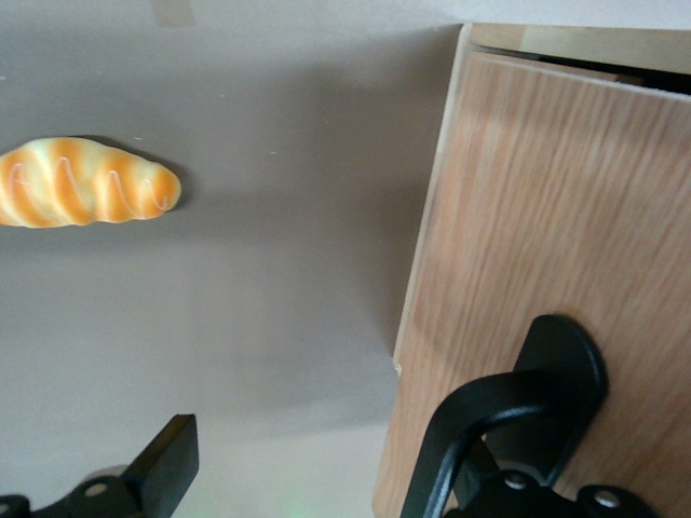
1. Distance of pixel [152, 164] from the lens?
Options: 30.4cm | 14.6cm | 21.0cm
30.4cm
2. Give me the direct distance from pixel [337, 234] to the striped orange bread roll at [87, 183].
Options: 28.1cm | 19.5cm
19.5cm
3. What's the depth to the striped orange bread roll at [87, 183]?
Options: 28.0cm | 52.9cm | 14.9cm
28.0cm
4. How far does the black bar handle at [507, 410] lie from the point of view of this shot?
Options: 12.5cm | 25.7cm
12.5cm
